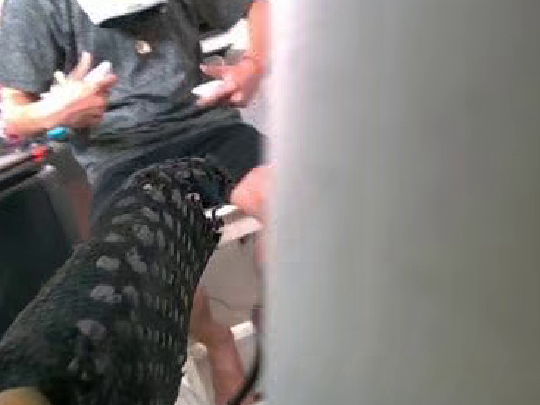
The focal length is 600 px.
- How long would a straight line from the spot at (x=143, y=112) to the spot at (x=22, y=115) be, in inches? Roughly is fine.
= 8
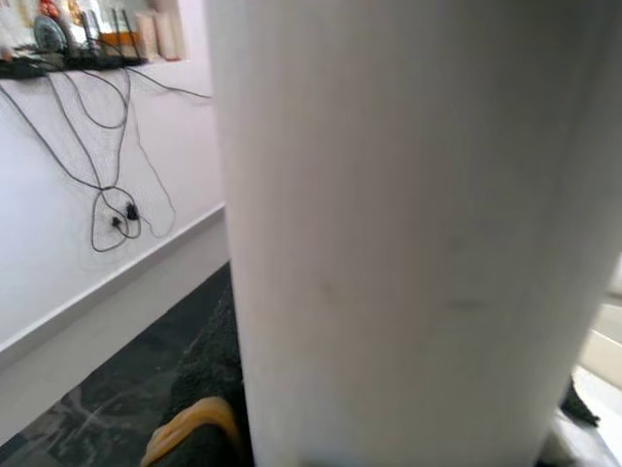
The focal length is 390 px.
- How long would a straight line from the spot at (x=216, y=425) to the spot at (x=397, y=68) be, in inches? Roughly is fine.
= 2
